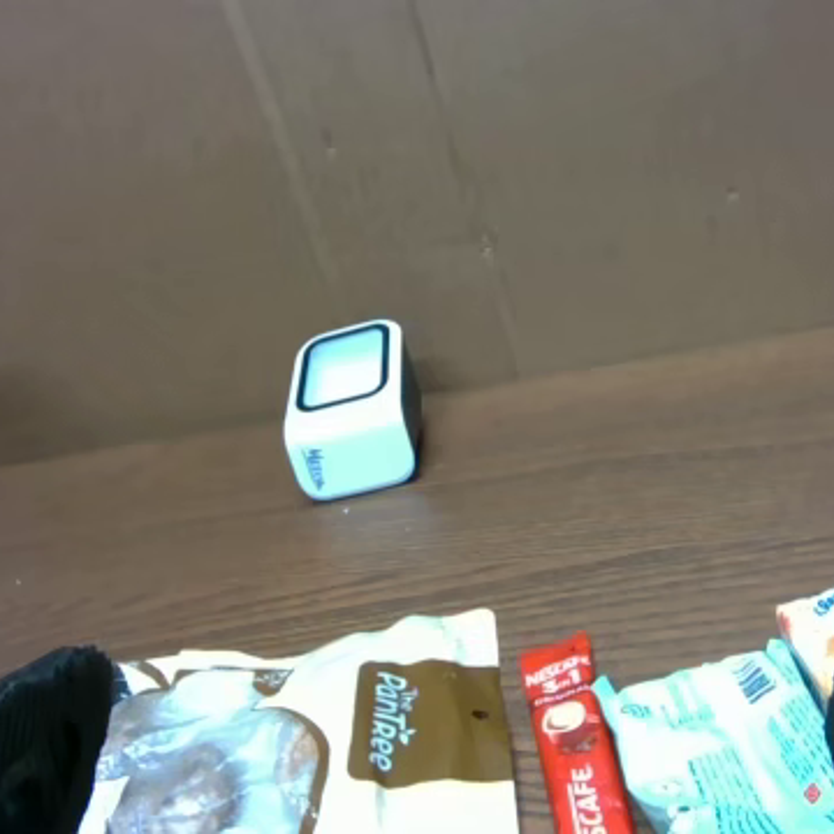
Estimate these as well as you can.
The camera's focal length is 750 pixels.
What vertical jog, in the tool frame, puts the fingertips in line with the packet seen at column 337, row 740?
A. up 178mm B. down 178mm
B
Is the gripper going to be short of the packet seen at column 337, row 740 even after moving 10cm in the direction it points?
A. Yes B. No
A
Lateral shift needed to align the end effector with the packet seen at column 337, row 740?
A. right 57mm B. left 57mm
B
